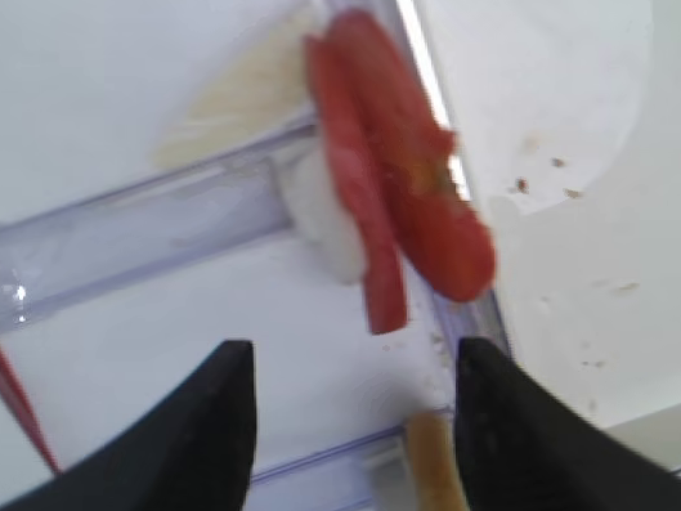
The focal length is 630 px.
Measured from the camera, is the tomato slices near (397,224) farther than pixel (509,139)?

No

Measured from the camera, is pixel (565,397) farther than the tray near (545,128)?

Yes

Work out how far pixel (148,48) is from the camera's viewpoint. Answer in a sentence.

Relative to the camera, pixel (148,48) sits at a depth of 20.1 centimetres.

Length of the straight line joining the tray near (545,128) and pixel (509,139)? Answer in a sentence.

The vector from the tray near (545,128) to pixel (509,139) has a length of 1.3 centimetres.

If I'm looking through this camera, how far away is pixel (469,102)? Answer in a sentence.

The estimated depth of pixel (469,102) from the camera is 21.6 centimetres.

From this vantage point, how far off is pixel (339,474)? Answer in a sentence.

Pixel (339,474) sits 27.8 centimetres from the camera.

